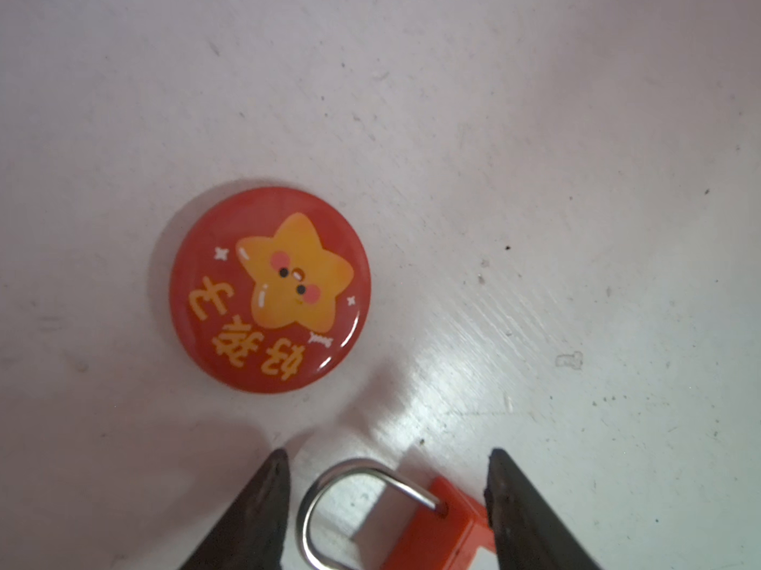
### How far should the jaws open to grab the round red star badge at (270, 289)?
~4.9 cm

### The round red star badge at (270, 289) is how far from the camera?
~9.1 cm

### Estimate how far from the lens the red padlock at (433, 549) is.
~10.7 cm

